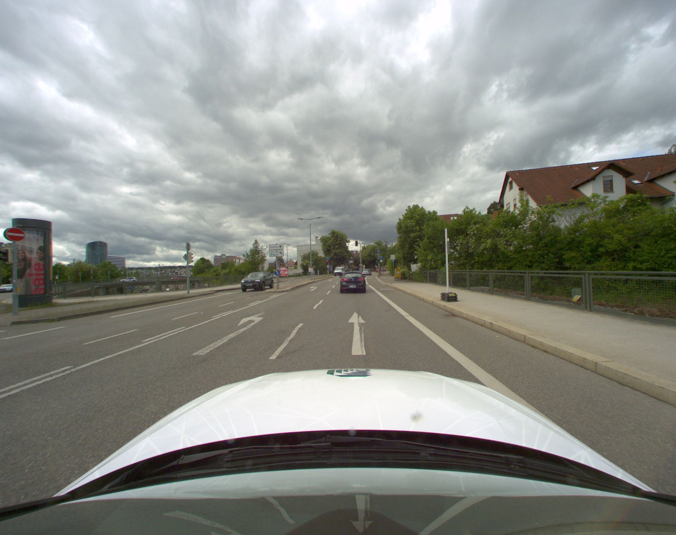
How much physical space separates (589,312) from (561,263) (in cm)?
1301

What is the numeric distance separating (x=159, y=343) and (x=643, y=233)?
2173 centimetres

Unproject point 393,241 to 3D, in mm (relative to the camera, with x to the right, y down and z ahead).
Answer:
(13451, -6367, 64653)

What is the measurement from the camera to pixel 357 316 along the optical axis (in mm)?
8746

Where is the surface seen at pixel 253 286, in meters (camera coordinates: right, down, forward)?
(-7.16, 1.62, 22.94)

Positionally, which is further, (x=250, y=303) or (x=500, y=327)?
(x=250, y=303)

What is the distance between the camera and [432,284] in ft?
67.8

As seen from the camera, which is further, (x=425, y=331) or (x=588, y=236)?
(x=588, y=236)

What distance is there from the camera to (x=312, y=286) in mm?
25472

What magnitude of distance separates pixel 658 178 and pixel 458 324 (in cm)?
2947

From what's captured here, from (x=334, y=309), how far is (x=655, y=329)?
8.52 meters

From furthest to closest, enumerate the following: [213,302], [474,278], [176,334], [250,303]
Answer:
[474,278]
[213,302]
[250,303]
[176,334]

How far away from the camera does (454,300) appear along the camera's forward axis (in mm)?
10706

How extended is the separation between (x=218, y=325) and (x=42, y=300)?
15.1 metres

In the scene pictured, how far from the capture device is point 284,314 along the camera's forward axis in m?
9.64

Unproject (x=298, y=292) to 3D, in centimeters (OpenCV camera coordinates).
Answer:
(-287, 177, 1971)

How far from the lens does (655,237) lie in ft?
44.1

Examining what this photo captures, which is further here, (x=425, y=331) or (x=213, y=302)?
(x=213, y=302)

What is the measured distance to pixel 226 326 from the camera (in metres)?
7.53

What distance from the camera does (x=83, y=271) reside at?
80.0m

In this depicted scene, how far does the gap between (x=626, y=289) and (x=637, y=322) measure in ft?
41.7

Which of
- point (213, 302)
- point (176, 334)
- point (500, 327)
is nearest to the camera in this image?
point (500, 327)

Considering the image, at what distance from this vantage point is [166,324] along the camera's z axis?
8610 millimetres
